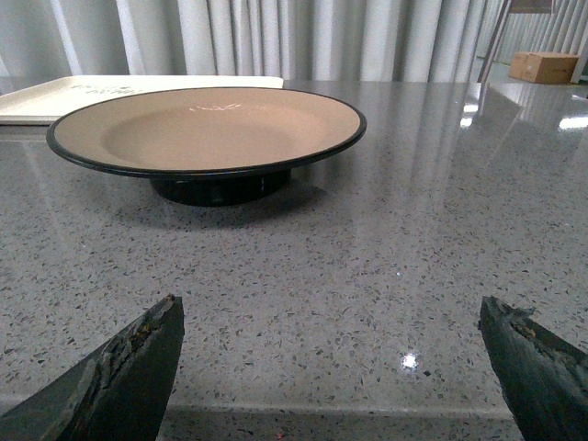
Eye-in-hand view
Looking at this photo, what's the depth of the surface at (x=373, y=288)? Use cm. 17.9 cm
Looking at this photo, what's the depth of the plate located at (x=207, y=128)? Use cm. 33.9 cm
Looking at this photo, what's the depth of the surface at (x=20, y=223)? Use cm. 23.1 cm
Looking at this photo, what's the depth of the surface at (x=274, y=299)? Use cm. 17.2 cm
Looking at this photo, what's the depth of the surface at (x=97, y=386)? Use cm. 6.7 cm
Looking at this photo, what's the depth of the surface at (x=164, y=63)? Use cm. 70.4 cm
